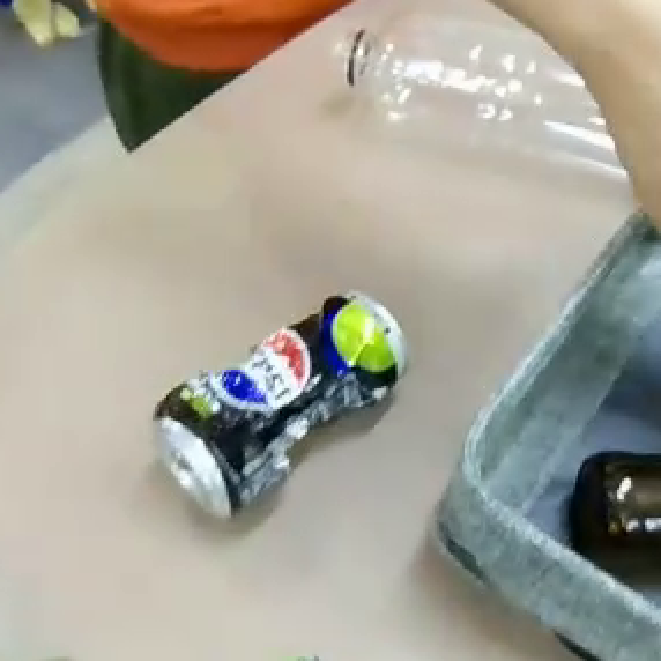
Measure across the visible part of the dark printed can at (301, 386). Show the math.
Physical span ≈ 13.1 cm
Edges: (171, 473), (396, 323)
Span in the image = √((396 − 171)² + (473 − 323)²) = 270 px
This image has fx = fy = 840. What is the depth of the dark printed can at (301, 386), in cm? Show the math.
Depth = focal length × physical span ÷ span in the image = 840 × 13.1 ÷ 270 = 40.8 cm
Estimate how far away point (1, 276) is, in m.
0.47
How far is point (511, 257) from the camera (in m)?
0.51
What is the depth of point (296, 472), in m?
0.42
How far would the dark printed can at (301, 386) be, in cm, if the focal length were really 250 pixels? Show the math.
Depth = focal length × physical span ÷ span in the image = 250 × 13.1 ÷ 270 = 12.1 cm
